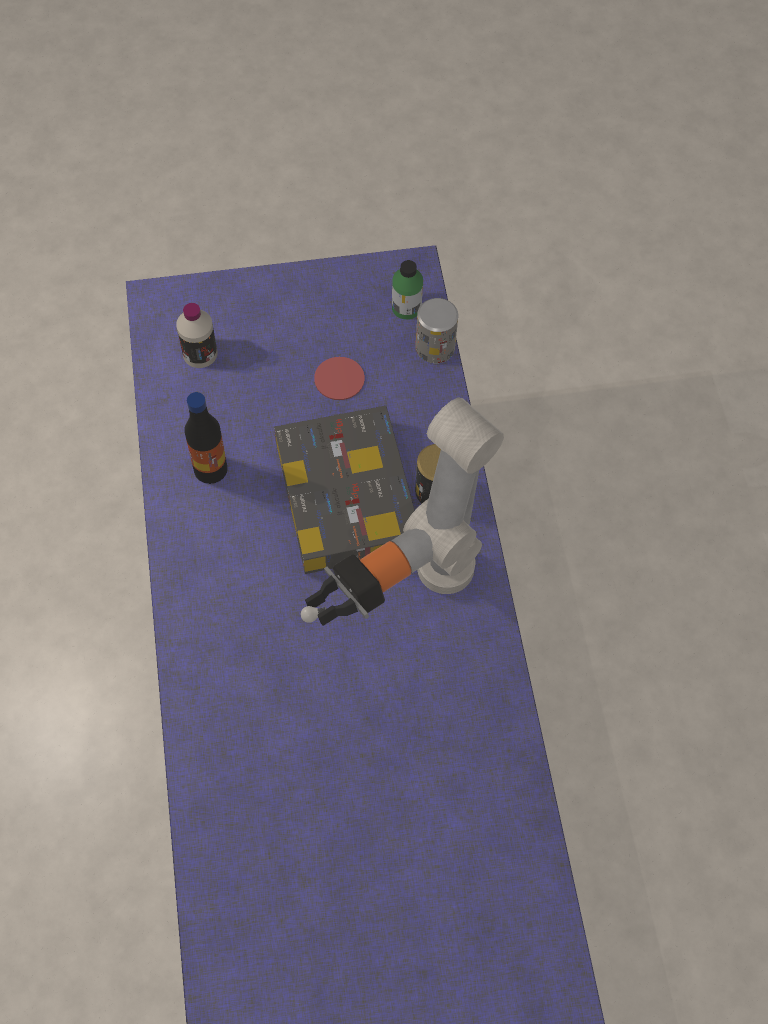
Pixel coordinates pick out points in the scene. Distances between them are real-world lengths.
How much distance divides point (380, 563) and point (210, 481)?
0.53 meters

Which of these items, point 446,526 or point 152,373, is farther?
point 152,373

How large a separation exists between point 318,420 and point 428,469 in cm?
23.4

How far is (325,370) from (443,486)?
0.62 meters

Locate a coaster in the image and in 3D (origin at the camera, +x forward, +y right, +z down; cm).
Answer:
(339, 378), at (243.6, -8.2, -24.6)

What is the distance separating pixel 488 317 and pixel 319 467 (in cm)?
115.7

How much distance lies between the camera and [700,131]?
3.59m

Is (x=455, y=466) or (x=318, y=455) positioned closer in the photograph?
(x=455, y=466)

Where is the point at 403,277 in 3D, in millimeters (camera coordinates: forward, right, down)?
(2414, 36, -428)

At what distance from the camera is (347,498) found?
7.418 feet

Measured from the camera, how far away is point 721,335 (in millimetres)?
3288

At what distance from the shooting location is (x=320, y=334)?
2485mm

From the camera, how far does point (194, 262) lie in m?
3.37

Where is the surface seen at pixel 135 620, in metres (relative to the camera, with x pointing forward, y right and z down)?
(2.919, -0.549, 0.240)

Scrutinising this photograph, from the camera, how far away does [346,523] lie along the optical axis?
2239mm

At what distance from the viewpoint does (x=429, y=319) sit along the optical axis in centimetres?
237.0

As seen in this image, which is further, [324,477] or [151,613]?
[151,613]

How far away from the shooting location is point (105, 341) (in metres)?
3.26
